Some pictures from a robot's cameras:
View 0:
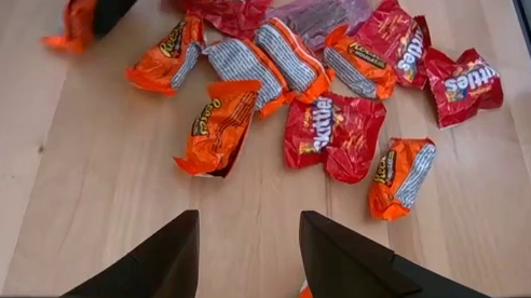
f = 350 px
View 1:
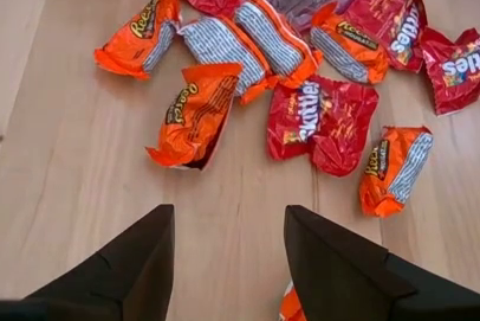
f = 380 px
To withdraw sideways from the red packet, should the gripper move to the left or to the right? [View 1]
left
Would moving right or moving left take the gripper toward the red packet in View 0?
right
